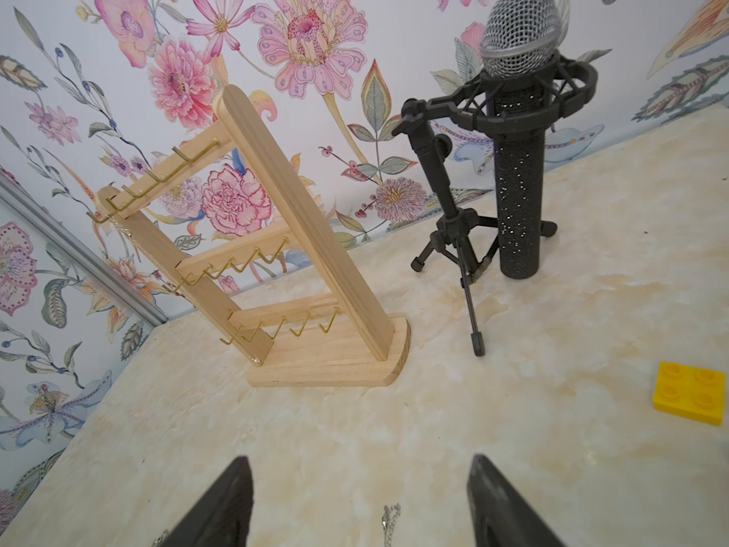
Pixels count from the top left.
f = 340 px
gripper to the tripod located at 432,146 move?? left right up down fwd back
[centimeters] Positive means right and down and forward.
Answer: (6.1, -6.0, 25.1)
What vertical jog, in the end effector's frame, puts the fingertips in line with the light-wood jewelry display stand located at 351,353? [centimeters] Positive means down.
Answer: 16.0
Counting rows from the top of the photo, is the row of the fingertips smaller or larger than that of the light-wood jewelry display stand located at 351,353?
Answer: larger
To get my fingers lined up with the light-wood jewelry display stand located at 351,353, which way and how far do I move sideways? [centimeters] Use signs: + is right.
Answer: -1.2
